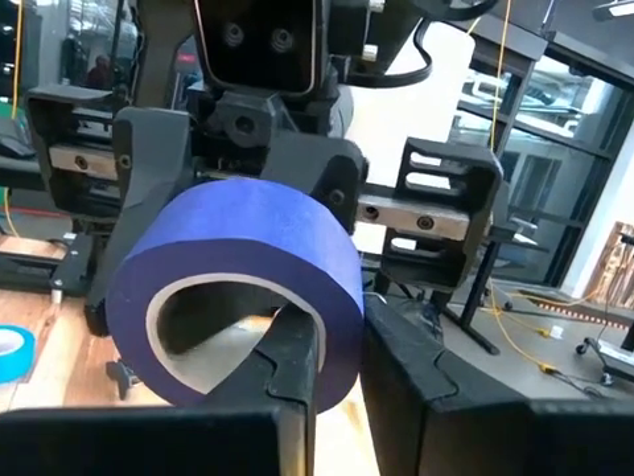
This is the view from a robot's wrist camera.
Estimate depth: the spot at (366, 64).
21.4 cm or so.
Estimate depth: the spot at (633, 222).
471.7 cm or so.
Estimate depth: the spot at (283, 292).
9.4 cm or so.
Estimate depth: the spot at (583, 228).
498.8 cm or so.
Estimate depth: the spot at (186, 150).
15.0 cm or so.
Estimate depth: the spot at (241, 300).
12.7 cm or so.
